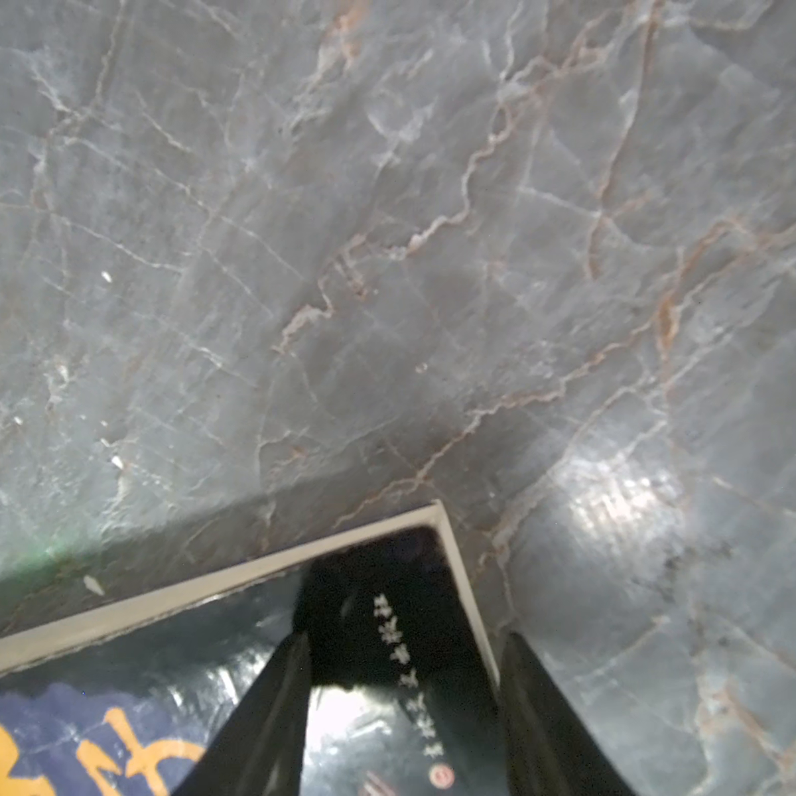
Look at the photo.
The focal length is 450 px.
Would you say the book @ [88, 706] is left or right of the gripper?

Left!

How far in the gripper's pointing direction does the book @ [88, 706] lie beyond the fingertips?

Approx. 0.4in.

